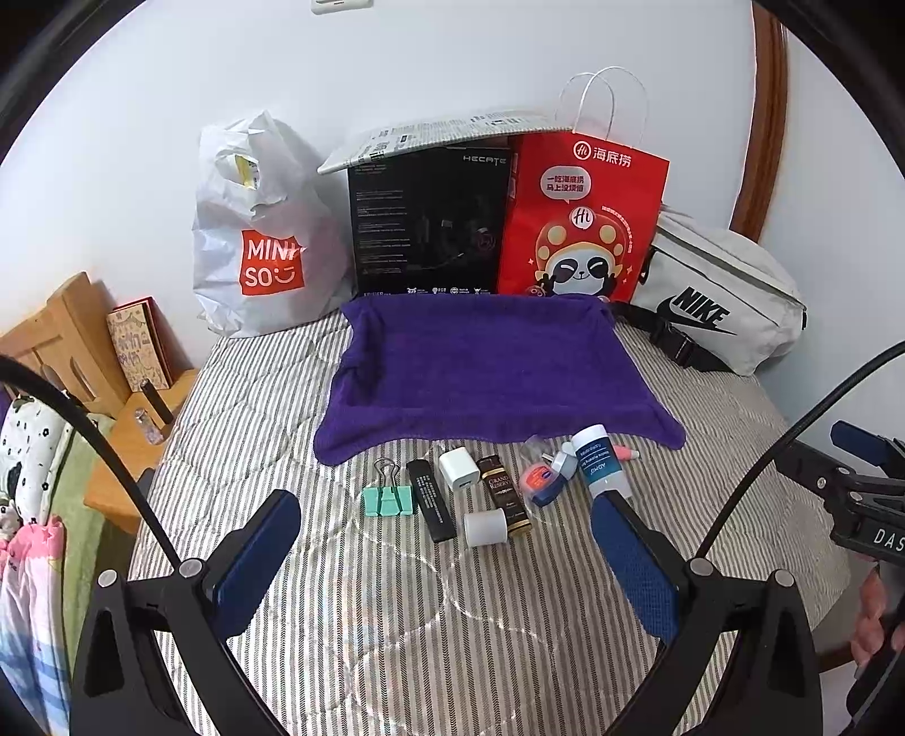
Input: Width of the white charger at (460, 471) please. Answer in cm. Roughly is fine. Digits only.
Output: 3
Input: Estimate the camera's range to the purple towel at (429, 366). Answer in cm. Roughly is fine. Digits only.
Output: 41
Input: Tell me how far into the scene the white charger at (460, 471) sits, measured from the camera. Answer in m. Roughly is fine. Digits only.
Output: 0.29
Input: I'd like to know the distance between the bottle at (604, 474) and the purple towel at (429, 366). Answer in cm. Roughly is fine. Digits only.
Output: 23
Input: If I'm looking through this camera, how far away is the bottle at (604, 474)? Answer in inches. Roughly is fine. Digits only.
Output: 11
